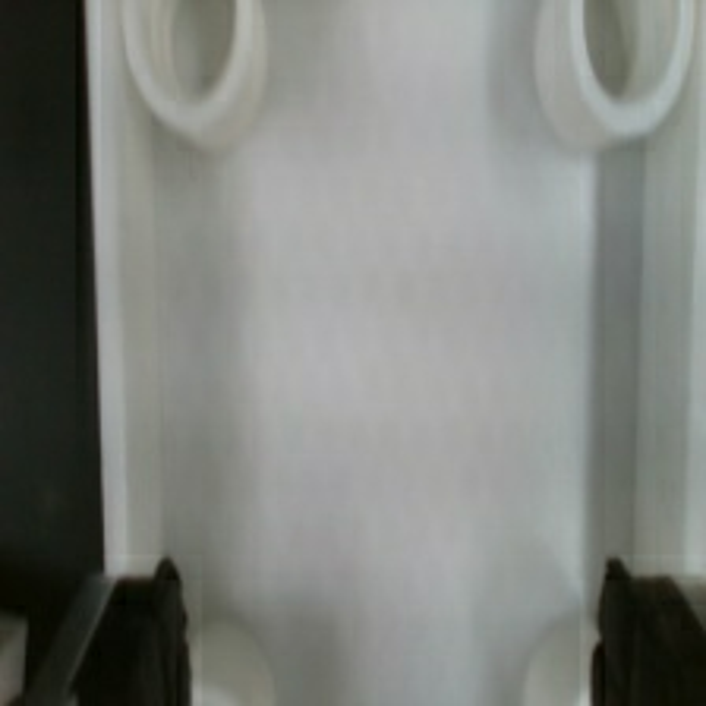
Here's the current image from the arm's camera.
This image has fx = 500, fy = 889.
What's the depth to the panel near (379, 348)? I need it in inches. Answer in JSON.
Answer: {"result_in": 6.3}
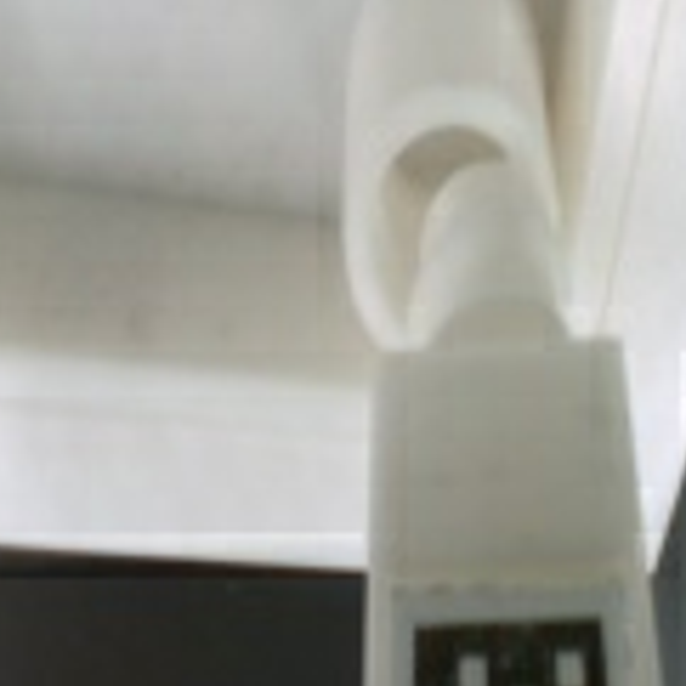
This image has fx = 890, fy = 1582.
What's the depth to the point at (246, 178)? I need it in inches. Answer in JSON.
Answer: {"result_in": 6.5}
